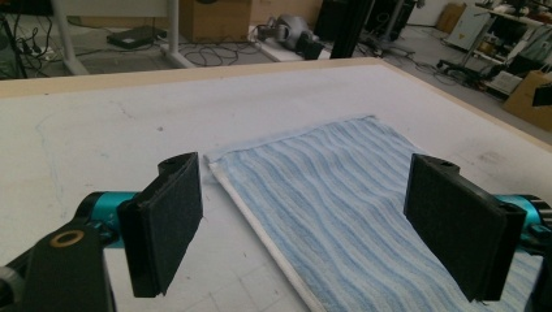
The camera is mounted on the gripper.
Input: Find which of the surface at <211, 299> and the surface at <494, 40> lies farther from the camera.
Output: the surface at <494, 40>
Input: Which one is less deep in the scene, the surface at <237, 48> or the surface at <473, 18>?
Output: the surface at <237, 48>
Input: What is the Euclidean distance between the surface at <211, 299> and the surface at <427, 22>?
Output: about 17.9 ft
